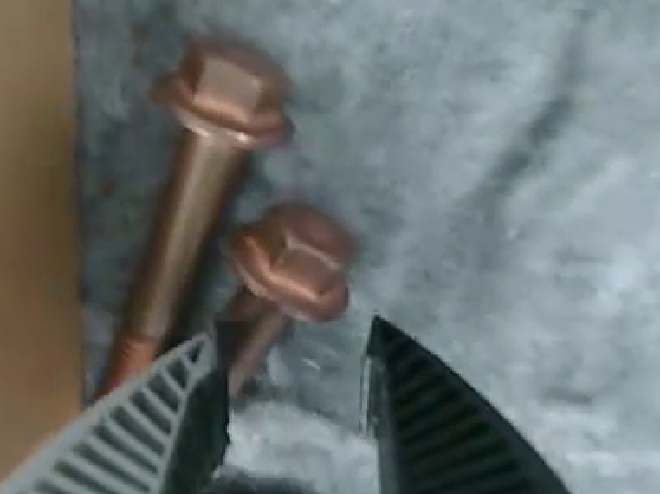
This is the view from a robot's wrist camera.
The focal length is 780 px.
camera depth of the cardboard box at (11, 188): 11.3 cm.
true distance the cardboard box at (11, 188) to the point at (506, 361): 8.0 cm.
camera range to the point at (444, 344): 12.6 cm.
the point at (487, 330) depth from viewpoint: 12.4 cm.
